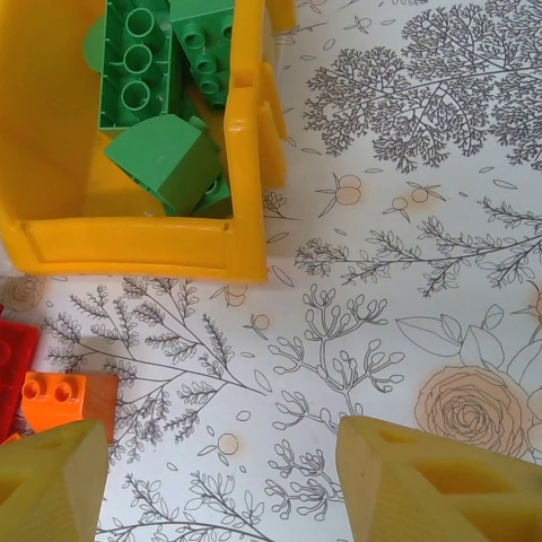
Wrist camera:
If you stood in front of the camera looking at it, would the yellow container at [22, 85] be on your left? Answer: No
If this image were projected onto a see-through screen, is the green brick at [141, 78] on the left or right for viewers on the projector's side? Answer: Left
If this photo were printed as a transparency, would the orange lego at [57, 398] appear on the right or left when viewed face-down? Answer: Right
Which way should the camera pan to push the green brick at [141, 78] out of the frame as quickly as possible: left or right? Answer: Right
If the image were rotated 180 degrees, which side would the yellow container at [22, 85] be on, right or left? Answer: Right
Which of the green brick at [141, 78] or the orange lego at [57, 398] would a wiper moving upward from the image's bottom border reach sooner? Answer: The orange lego
